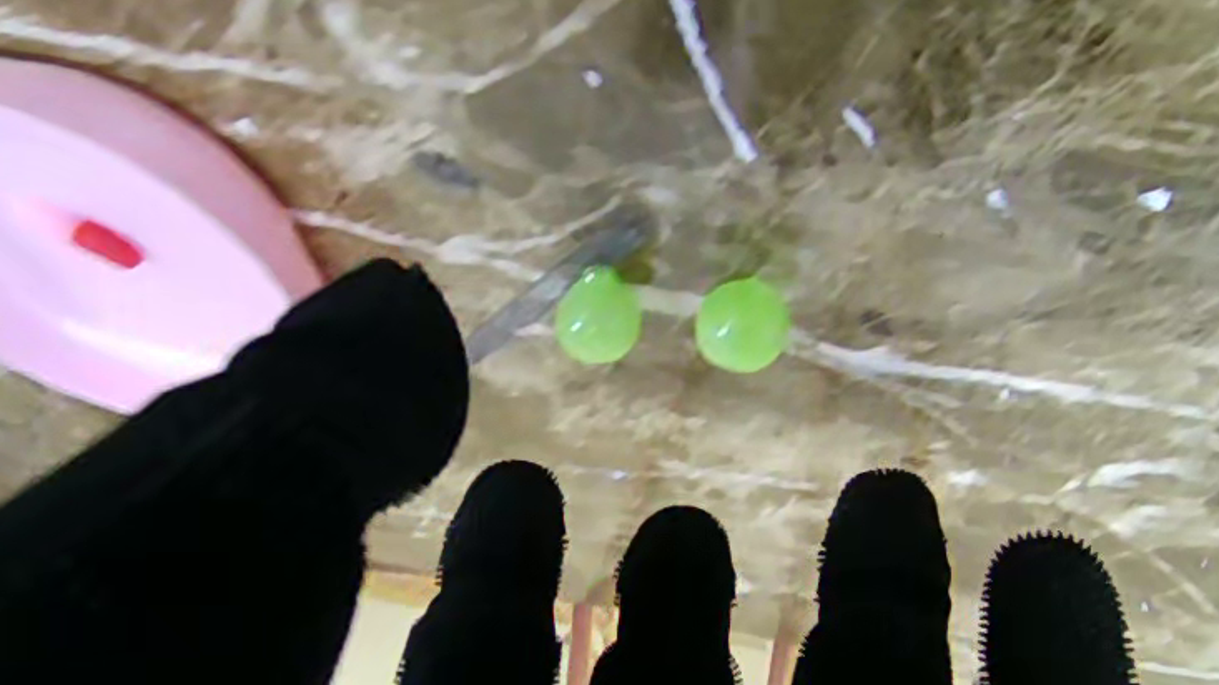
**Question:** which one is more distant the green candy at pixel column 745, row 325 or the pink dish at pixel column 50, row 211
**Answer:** The pink dish lies farther out.

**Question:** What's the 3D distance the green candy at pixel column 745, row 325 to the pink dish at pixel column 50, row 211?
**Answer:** About 18 cm.

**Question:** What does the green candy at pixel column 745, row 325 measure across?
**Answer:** That'd be about 2 cm.

